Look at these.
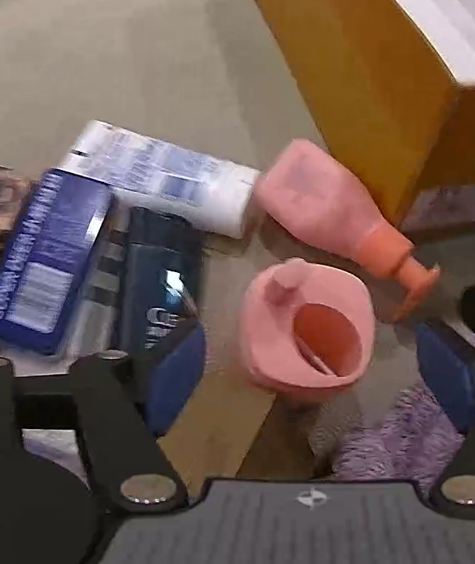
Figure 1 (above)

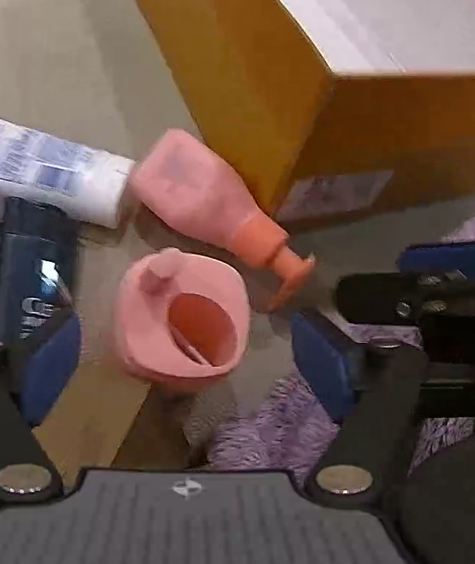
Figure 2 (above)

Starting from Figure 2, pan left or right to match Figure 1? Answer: Left.
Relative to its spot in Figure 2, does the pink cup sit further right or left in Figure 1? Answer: Right.
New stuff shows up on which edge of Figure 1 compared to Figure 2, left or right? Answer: Left.
